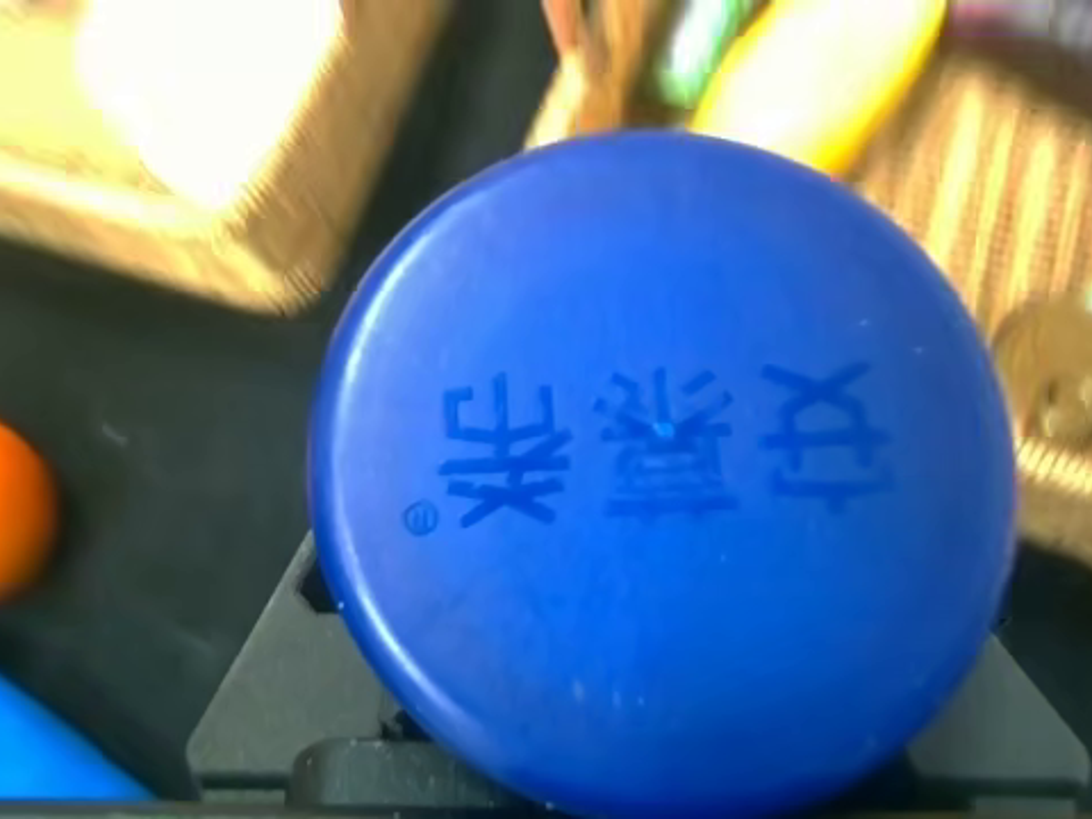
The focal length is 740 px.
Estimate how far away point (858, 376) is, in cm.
6.6
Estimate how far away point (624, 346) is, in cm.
6.7
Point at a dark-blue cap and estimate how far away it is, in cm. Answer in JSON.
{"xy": [663, 465], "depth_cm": 6.4}
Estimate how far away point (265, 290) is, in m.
0.276
